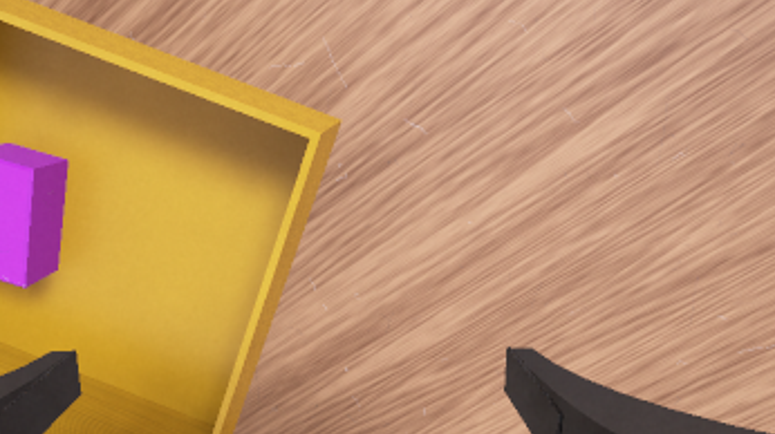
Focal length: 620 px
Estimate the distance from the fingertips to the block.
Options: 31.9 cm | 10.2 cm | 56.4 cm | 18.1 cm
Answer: 18.1 cm
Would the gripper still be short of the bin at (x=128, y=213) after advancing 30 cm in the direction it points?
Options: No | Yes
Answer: No
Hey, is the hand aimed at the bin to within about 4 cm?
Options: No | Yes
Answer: No
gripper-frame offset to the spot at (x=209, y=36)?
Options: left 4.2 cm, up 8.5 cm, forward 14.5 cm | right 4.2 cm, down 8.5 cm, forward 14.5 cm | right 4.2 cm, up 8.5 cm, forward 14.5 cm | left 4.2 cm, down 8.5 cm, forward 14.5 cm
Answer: left 4.2 cm, up 8.5 cm, forward 14.5 cm
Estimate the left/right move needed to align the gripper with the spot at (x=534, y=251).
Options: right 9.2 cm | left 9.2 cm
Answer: right 9.2 cm
